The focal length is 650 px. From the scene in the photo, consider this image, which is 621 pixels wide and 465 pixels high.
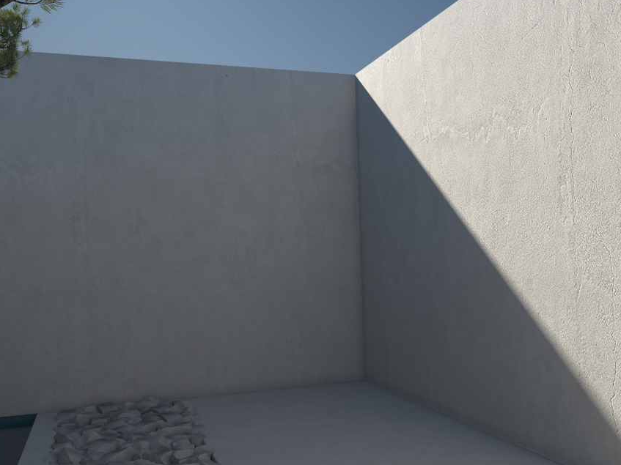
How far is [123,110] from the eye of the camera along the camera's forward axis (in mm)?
5260

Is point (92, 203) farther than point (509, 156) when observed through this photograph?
Yes

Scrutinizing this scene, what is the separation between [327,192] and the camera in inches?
227

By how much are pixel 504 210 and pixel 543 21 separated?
1.04 metres

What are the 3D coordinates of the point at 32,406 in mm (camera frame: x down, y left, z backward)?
(1326, 2109, -4947)

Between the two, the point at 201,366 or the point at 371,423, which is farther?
the point at 201,366

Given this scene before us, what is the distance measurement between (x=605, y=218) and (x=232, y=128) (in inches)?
132

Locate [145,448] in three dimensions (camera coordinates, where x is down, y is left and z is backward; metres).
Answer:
(1.30, 0.99, -3.88)

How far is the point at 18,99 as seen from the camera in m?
5.03

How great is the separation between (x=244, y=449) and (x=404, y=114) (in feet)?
8.92

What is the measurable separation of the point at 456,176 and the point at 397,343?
156 cm

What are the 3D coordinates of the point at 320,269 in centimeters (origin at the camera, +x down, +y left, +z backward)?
(33, -9, -571)

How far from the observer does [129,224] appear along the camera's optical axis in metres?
5.23

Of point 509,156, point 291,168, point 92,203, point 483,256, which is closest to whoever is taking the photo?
point 509,156

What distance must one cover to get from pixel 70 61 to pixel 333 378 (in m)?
3.38

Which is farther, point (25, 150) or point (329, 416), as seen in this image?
point (25, 150)

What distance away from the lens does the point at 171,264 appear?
532 centimetres

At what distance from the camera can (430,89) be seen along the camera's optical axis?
4.59 meters

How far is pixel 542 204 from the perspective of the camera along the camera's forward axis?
3.44m

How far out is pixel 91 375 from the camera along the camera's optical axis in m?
5.09

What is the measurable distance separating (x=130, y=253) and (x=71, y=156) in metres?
0.87

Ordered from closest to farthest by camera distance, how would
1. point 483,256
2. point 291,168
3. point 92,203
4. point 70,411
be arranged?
point 483,256 < point 70,411 < point 92,203 < point 291,168

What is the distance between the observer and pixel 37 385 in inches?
195
